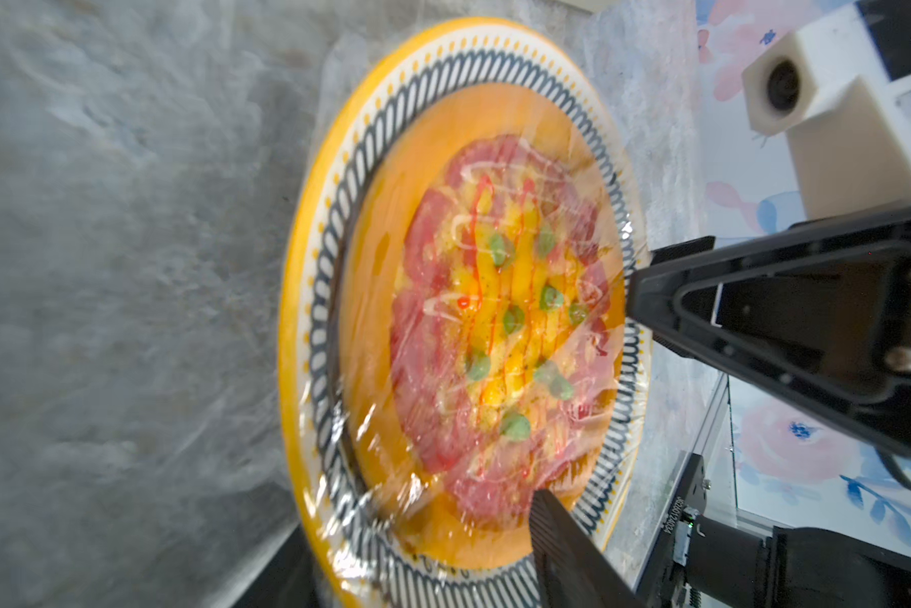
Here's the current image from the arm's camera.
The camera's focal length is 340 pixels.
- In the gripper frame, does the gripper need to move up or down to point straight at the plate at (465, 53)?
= up
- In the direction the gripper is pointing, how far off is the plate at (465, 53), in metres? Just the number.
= 0.069
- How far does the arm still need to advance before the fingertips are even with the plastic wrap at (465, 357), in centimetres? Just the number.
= 3.7
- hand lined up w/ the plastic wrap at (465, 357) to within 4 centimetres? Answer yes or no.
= Yes.
